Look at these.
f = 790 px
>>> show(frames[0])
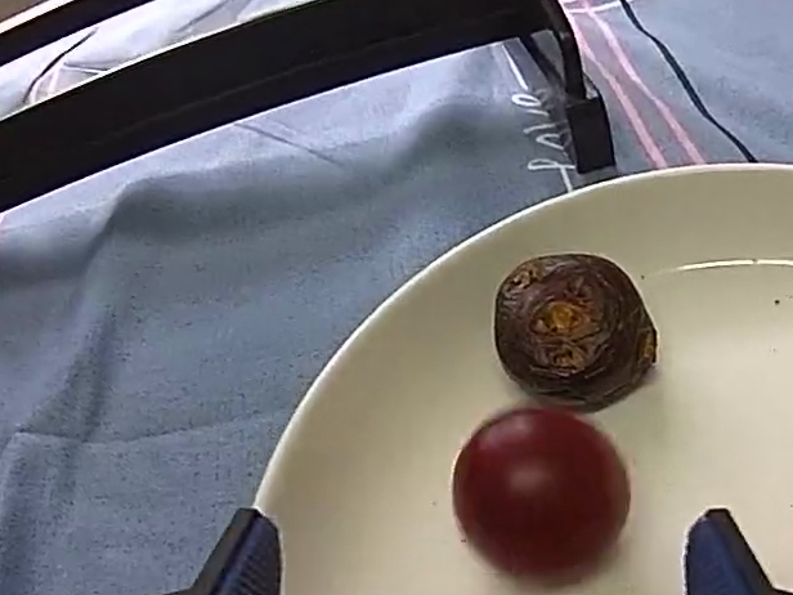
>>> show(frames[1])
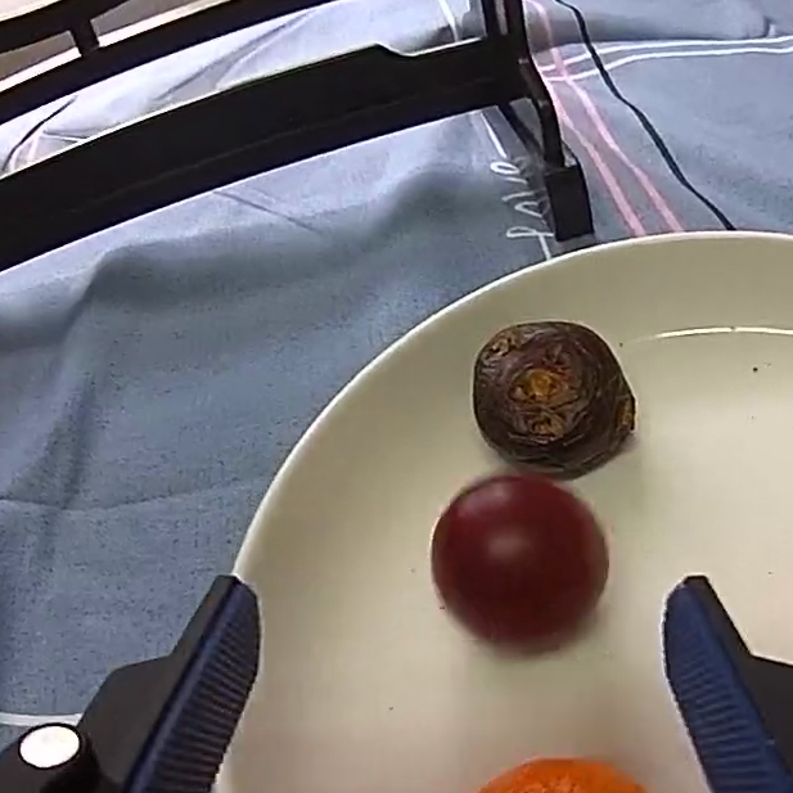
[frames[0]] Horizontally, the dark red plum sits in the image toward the right.
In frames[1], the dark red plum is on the right.
